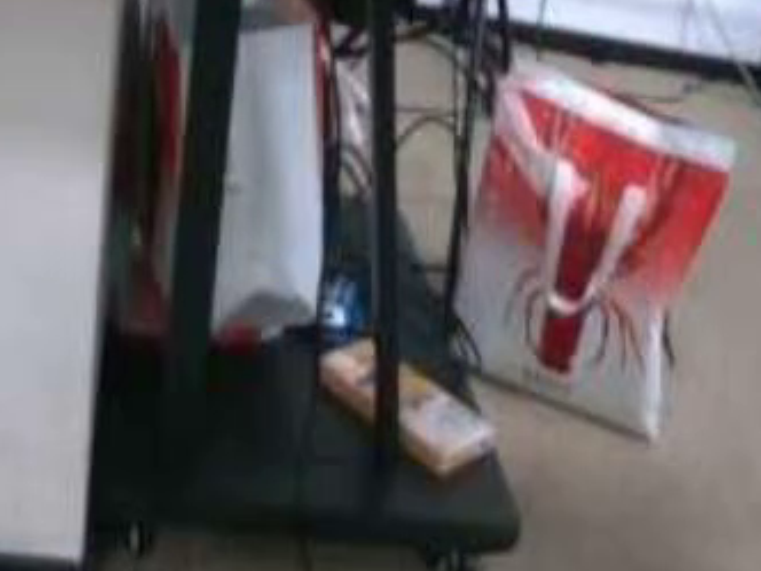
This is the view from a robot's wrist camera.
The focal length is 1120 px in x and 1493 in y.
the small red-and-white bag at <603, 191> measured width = 0.3 m
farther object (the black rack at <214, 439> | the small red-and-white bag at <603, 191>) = the small red-and-white bag
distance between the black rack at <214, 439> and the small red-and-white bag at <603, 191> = 0.6 m
